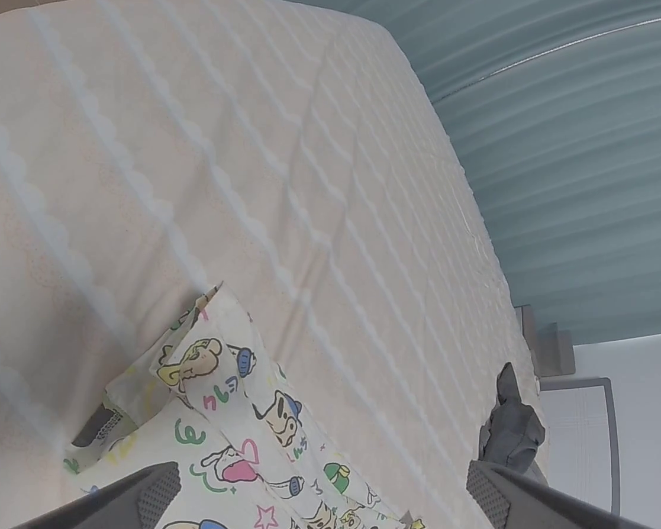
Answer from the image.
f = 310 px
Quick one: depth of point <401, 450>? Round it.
It's about 38cm away.

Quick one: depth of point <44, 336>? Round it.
It's about 14cm away.

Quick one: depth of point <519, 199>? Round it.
It's about 134cm away.

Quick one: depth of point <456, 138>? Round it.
It's about 130cm away.

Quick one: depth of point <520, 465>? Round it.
It's about 62cm away.

